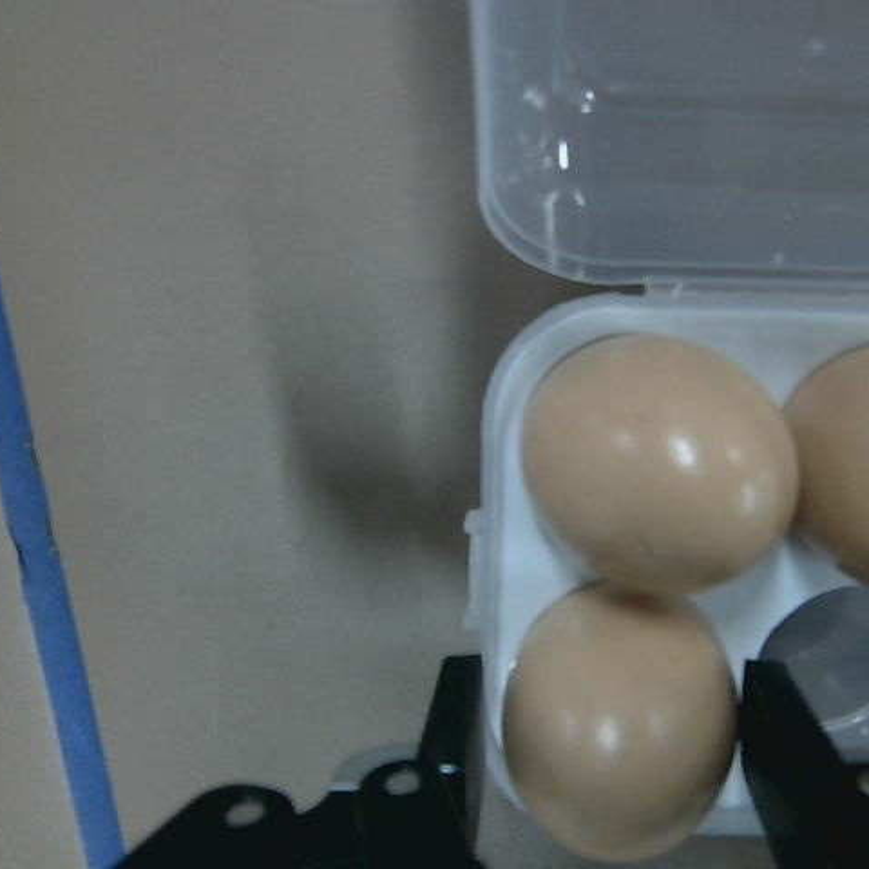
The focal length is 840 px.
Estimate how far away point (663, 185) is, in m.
0.17
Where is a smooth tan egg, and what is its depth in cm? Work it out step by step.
Location: (618, 743)
Edges: (504, 706), (733, 749)
Apparent span = sqrt((733 - 504)^2 + (749 - 706)^2) = 233 px
Physical span: about 3.9 cm
Depth = focal length * physical span / apparent span = 840 * 3.9 / 233 = 14.1 cm
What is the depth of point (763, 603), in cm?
15.1
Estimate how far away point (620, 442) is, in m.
0.12
